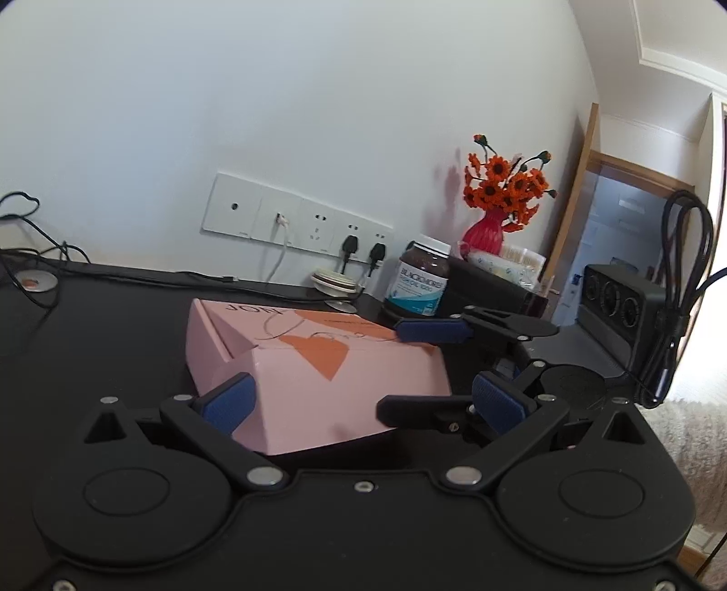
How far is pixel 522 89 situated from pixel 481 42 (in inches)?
11.95

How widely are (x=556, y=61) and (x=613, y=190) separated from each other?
6.734ft

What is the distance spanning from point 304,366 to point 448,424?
0.079 m

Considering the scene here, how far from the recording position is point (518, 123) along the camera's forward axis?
966mm

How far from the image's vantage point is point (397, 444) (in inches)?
10.19

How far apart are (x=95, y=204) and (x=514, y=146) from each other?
45.46 inches

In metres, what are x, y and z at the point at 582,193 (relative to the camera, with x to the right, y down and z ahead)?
(1.136, -0.535, 1.443)

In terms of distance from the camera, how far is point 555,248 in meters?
1.393

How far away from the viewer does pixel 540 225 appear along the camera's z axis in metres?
1.356

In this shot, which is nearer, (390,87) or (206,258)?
(206,258)

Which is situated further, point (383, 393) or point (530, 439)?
point (383, 393)

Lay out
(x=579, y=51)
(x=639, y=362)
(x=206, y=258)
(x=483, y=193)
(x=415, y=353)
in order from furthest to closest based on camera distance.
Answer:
1. (x=579, y=51)
2. (x=483, y=193)
3. (x=206, y=258)
4. (x=415, y=353)
5. (x=639, y=362)

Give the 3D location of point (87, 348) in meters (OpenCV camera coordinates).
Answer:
(-0.223, 0.042, 0.204)

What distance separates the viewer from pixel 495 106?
844mm

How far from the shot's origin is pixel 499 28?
0.726 m

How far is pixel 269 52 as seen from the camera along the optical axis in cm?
40.9

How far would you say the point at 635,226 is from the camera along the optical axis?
2.625 m

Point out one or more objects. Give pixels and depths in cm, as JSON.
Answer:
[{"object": "pink flat box", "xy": [318, 387], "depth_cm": 17.5}, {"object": "black desk", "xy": [91, 346], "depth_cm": 20.9}, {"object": "supplement bottle", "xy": [420, 282], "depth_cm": 58.0}]
